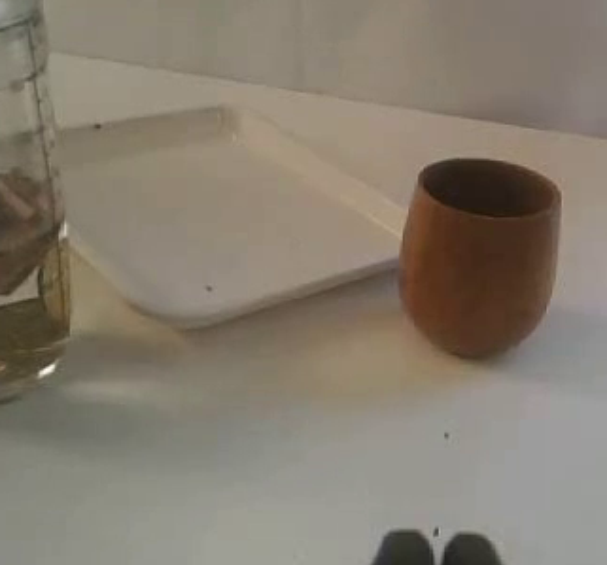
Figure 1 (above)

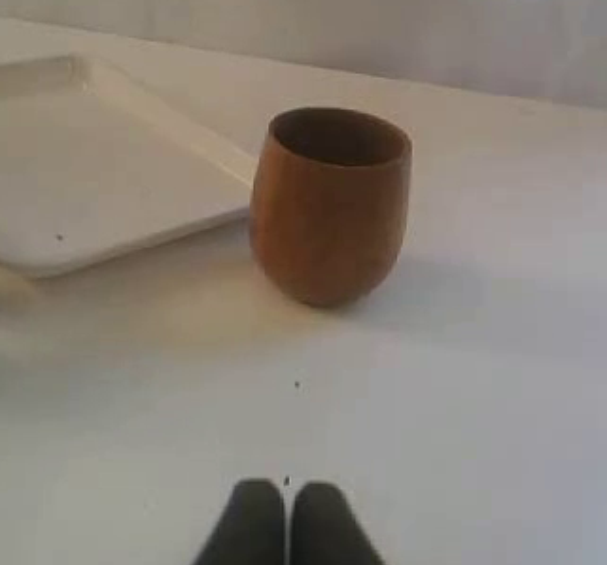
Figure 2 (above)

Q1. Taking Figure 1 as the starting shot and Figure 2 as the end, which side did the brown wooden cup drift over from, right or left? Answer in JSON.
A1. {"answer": "right"}

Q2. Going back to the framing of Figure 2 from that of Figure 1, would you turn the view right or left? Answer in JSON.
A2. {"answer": "right"}

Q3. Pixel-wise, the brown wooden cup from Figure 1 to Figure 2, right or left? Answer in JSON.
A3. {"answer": "left"}

